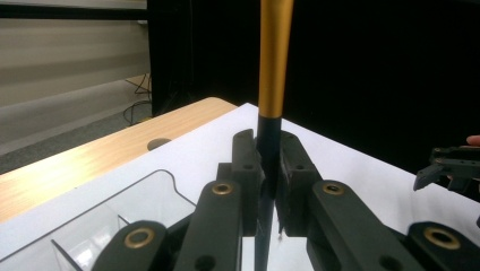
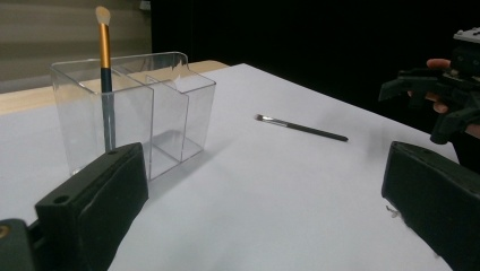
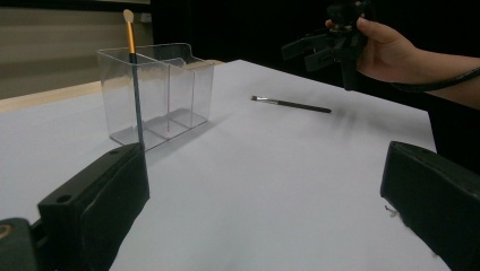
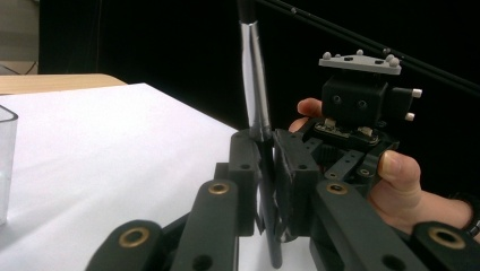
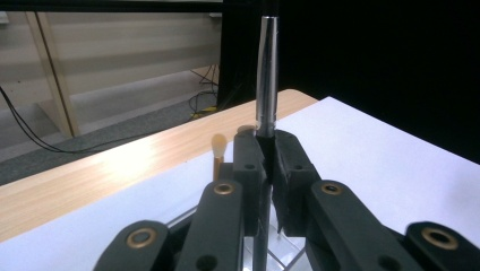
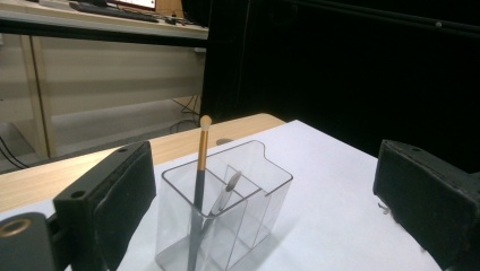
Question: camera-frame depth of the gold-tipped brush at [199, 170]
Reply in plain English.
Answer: About 21.9 centimetres from the camera.

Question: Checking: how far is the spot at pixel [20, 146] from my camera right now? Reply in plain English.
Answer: 130.6 centimetres from the camera.

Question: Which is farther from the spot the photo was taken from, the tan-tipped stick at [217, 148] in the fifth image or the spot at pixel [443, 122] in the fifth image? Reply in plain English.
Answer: Farther: the spot at pixel [443, 122] in the fifth image

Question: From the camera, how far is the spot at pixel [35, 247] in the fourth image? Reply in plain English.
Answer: About 16.7 centimetres.

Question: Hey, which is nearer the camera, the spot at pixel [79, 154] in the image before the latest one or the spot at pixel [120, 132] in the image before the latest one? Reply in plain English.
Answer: That would be the spot at pixel [79, 154] in the image before the latest one.

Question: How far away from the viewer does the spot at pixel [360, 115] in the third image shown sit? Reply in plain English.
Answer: 47.4 centimetres, roughly.

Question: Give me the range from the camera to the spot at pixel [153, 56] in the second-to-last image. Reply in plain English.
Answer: It's about 143.4 centimetres away.

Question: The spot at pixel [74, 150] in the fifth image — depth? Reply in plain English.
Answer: Somewhere near 128.7 centimetres.

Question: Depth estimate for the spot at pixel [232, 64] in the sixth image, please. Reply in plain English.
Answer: It's about 141.9 centimetres away.

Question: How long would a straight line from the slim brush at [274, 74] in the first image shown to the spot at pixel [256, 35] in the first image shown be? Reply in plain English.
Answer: Estimated: 111.1 centimetres.

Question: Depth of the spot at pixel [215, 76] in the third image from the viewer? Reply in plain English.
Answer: It's about 56.6 centimetres away.

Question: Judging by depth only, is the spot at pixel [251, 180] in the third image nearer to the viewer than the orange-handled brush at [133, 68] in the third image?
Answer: No.

